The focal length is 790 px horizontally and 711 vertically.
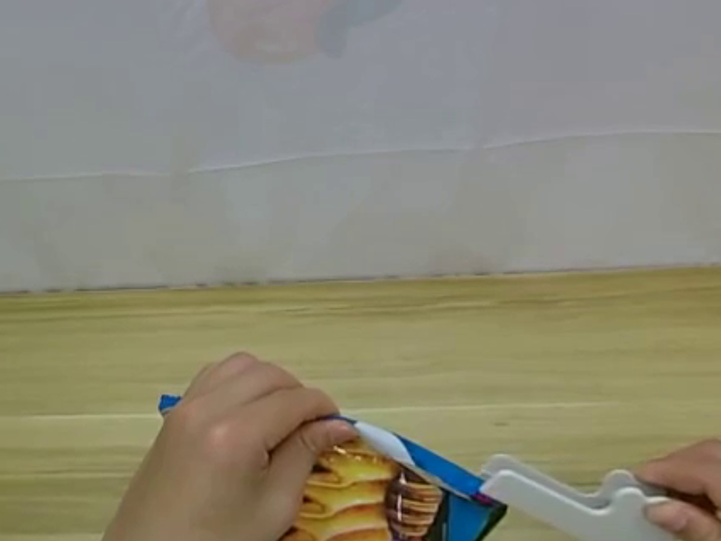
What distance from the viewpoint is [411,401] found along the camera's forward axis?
0.62 m

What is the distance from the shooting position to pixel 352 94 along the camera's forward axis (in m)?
0.55

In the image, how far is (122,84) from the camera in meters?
0.51

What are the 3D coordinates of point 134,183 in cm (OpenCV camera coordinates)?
(-16.9, -7.0, 58.4)

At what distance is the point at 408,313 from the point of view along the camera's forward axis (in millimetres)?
668

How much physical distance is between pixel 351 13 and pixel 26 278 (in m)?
0.37

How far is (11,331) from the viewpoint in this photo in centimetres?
62.6

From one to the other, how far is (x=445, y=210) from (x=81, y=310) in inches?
12.17

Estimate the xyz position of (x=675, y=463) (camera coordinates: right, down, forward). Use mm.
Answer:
(146, 99, 455)

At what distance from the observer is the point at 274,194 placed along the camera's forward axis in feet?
2.01

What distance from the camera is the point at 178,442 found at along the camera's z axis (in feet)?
1.20

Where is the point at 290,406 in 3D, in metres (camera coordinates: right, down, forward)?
(-0.033, 0.069, 0.383)

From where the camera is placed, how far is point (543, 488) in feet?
1.47

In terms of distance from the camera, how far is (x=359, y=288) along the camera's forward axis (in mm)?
689

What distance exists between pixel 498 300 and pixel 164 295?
268 millimetres

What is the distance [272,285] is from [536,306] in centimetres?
20.5
